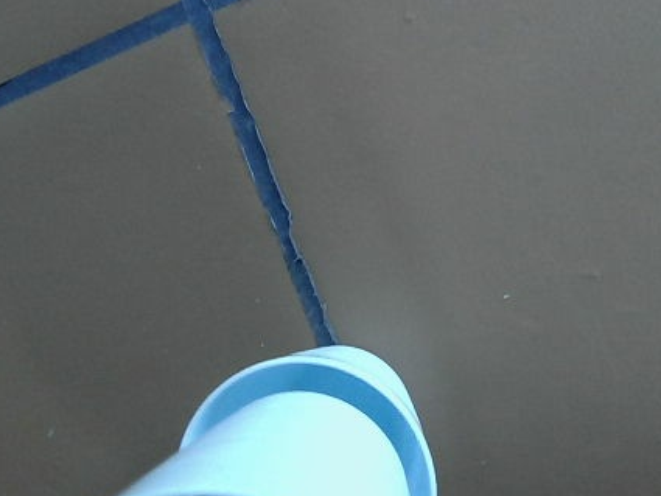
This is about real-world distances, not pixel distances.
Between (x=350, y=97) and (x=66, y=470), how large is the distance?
20.0 centimetres

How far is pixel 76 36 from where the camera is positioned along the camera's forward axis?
30.9 cm

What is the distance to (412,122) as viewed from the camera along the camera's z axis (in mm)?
290

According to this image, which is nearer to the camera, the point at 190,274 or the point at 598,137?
the point at 598,137

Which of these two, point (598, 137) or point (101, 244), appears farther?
point (101, 244)

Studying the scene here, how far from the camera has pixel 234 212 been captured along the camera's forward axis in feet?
0.992

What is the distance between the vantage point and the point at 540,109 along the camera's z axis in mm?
283

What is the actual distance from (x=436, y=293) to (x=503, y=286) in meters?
0.027

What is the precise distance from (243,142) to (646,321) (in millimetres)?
178

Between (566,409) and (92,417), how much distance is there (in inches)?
7.76

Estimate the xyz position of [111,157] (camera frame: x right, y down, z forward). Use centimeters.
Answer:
(-9.4, -3.9, 30.9)

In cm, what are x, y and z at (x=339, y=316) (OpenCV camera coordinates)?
(0.4, 2.8, 29.8)

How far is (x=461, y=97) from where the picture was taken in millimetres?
287

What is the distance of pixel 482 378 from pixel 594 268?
63 mm

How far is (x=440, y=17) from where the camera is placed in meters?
0.287

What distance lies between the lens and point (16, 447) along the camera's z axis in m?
0.320

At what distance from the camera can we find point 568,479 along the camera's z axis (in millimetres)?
287

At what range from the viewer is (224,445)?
0.175m

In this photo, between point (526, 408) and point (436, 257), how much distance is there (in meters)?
0.070

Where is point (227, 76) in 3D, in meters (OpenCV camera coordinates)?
(-0.043, -0.072, 0.301)

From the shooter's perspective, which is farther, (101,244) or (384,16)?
(101,244)
